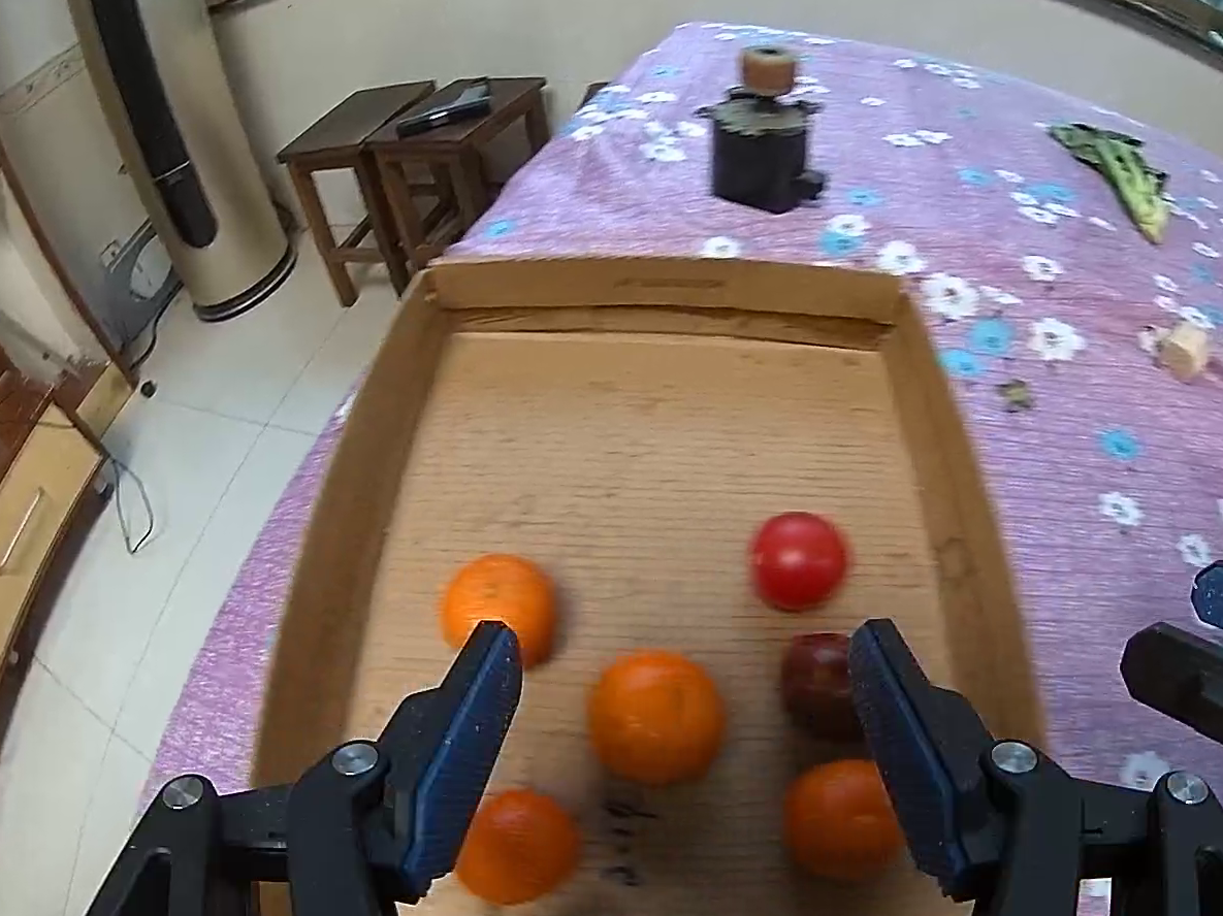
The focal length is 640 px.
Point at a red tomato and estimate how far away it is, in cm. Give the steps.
Pixel: (798, 562)
Edge pixels: (749, 562), (849, 562)
Span in pixels = 849 − 749 = 100 px
Physical span ≈ 3.0 cm
Distance = focal length × physical span / span in pixels = 640 × 3.0 / 100 = 19.2 cm
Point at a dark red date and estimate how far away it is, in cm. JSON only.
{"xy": [819, 681], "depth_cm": 15.8}
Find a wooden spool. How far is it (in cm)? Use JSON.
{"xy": [769, 72], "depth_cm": 29.4}
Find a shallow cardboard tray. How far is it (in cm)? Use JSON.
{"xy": [675, 305], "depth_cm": 26.2}
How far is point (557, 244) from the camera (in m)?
0.310
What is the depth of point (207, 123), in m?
1.125
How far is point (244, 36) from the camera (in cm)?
115.7
